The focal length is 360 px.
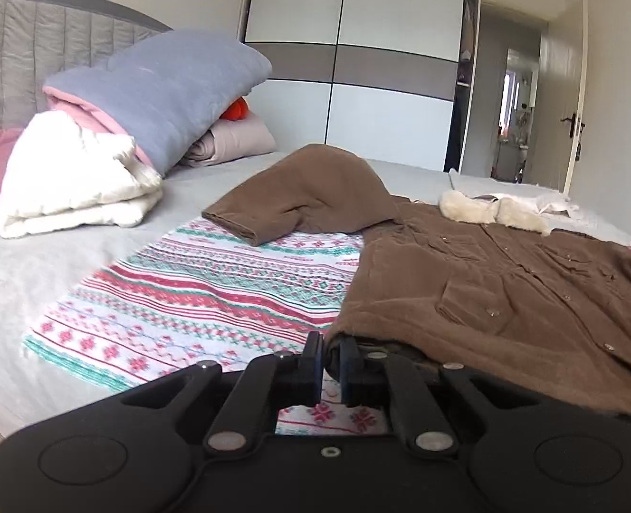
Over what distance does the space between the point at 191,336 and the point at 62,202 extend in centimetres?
34.2

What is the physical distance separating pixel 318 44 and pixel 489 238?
209.2 centimetres

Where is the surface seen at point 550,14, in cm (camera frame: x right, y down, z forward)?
(189.3, -199.1, 188.0)

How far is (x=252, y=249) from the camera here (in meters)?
0.464

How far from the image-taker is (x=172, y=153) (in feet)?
2.752

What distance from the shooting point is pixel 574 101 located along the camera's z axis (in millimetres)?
1684

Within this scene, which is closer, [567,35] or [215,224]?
[215,224]

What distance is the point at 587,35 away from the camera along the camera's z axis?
4.781ft

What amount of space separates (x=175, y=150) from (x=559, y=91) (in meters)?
2.539

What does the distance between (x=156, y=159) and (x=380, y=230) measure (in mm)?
618

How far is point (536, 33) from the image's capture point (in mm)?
2529

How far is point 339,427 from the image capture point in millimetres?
191

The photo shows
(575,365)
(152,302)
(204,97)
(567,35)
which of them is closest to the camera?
(575,365)

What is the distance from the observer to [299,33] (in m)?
2.094

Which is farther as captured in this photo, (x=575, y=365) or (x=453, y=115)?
(x=453, y=115)

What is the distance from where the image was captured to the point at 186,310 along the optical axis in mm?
301

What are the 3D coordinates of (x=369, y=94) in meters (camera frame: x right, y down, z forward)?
(0.352, -1.073, 2.148)
